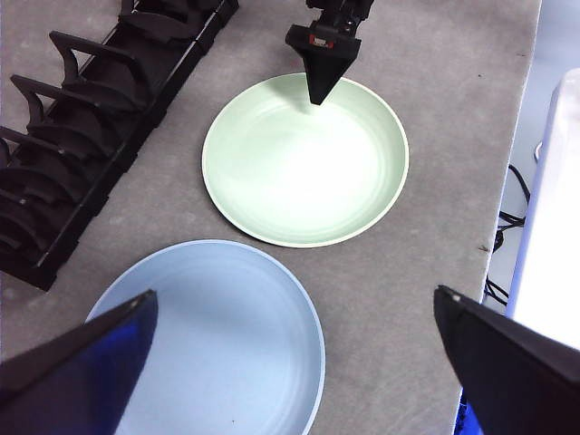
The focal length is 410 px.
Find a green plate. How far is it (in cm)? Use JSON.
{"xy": [303, 168], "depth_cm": 41.8}
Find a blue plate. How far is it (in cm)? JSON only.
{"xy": [217, 343], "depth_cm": 34.4}
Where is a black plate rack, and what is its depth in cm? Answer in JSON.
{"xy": [81, 137], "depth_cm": 42.0}
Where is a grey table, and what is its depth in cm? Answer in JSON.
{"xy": [452, 137], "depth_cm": 42.3}
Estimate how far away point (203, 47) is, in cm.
48.6
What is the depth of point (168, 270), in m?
0.365
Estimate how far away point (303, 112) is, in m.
0.447
